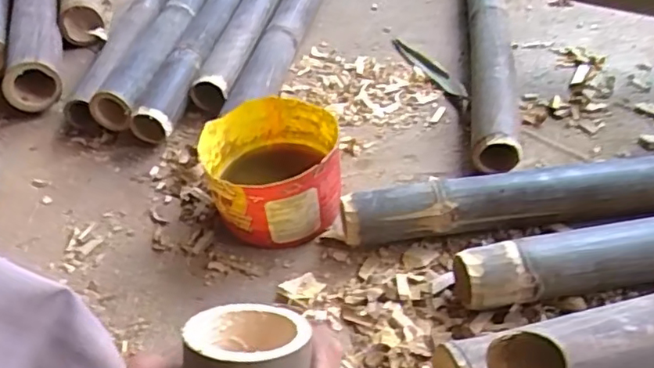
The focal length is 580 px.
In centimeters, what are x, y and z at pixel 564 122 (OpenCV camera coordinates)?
(29.4, -7.6, 71.7)

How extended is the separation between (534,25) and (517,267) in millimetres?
501

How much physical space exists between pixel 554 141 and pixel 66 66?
2.502ft

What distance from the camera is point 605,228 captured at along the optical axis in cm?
53.6

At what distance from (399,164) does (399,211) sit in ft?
0.447

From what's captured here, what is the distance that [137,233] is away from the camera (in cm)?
66.9

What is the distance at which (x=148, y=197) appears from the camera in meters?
0.713

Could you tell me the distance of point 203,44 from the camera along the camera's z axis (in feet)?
2.833

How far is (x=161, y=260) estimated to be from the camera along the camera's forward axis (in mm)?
645

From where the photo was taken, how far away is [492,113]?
64.1 centimetres

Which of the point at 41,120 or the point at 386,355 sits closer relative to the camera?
the point at 386,355

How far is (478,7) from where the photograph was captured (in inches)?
32.14

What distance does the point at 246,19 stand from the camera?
893 mm

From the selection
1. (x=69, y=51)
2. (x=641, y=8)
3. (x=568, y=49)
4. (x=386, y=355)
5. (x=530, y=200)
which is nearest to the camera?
(x=386, y=355)

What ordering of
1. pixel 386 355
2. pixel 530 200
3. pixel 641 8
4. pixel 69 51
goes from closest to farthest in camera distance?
pixel 386 355 → pixel 530 200 → pixel 641 8 → pixel 69 51

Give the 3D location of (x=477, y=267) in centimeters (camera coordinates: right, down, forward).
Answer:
(13.4, 7.4, 51.5)

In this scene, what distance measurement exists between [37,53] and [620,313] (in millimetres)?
797

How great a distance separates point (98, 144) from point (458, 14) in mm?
564

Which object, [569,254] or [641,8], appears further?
[641,8]

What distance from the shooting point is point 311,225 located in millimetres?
626

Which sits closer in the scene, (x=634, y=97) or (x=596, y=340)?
(x=596, y=340)

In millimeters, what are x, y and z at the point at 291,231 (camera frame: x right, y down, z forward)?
(-38, 51, 622)

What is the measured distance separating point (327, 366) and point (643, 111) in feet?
2.104
